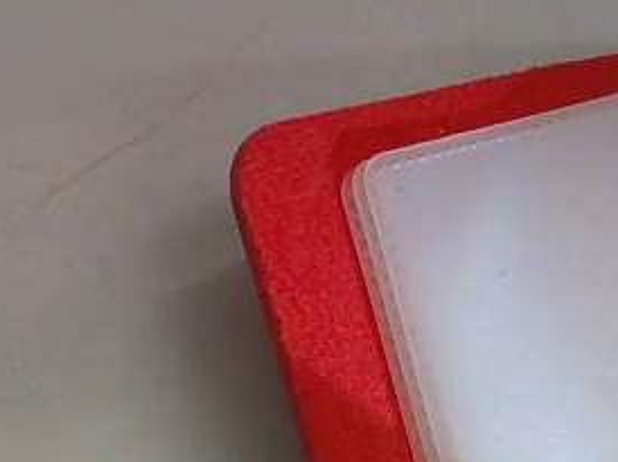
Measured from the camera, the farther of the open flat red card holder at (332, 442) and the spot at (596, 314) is the spot at (596, 314).
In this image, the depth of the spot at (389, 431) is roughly 9.3 cm.
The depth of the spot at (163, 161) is 10.5 cm.
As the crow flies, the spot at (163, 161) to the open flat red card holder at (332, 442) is 3.9 cm.
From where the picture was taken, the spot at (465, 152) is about 10.9 cm away.
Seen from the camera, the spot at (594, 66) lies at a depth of 12.1 cm.
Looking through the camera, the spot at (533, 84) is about 11.3 cm away.
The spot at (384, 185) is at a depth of 10.2 cm.
